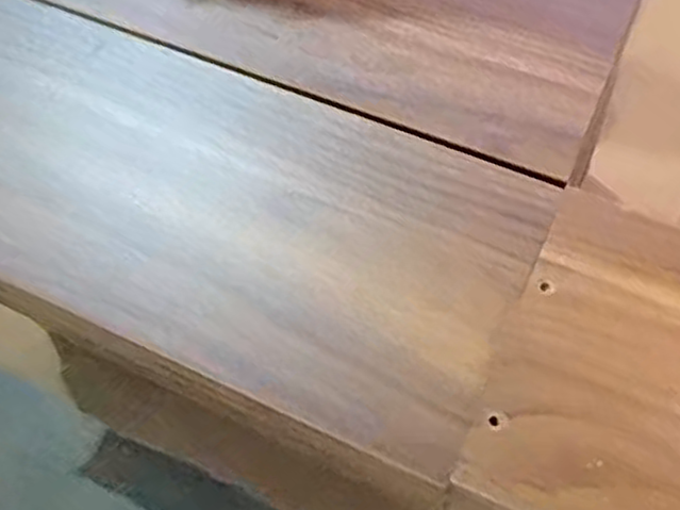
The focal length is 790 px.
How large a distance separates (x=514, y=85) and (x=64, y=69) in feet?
0.783

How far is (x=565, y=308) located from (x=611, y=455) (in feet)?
0.208

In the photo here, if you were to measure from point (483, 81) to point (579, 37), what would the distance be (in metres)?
0.056

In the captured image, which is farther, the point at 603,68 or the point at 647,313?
the point at 603,68

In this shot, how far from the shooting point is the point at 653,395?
320mm

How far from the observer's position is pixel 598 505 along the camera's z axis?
0.313 metres

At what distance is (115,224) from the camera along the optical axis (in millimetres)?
392

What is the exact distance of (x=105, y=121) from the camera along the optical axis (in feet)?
1.358

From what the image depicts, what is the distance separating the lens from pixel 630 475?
1.027 feet

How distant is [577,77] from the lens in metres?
0.389

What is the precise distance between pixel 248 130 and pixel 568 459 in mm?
216

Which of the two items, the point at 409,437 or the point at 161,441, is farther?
the point at 161,441

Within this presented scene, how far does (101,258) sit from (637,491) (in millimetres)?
258

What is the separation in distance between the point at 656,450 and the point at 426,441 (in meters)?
0.092

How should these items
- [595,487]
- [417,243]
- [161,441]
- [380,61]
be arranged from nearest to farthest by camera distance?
1. [595,487]
2. [417,243]
3. [380,61]
4. [161,441]

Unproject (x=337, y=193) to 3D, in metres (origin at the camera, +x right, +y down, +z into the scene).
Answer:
(-0.001, -0.030, 0.381)

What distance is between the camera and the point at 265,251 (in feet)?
1.226

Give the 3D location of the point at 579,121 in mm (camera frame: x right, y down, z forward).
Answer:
(119, -66, 380)

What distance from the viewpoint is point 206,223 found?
1.261 ft

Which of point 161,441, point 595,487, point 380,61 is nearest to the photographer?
point 595,487

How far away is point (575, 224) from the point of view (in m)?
0.361

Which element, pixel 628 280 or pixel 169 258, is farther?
pixel 169 258

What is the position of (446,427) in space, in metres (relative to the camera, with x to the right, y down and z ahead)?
(0.045, 0.072, 0.335)
